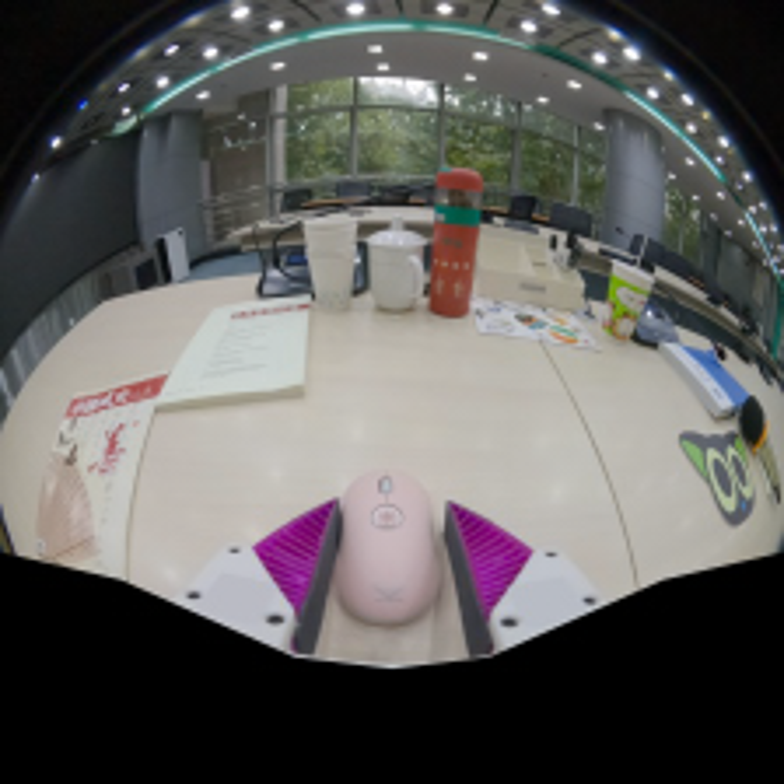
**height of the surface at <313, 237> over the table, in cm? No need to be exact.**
12 centimeters

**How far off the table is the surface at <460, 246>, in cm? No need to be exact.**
11 centimeters

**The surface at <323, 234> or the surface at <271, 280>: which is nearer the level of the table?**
the surface at <271, 280>

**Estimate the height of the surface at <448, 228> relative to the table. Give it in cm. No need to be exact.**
13 centimeters

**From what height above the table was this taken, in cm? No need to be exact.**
19 centimeters

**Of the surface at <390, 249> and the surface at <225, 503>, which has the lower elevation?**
the surface at <225, 503>

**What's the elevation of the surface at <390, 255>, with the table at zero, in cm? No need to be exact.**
9 centimeters

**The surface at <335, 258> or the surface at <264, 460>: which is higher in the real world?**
the surface at <335, 258>

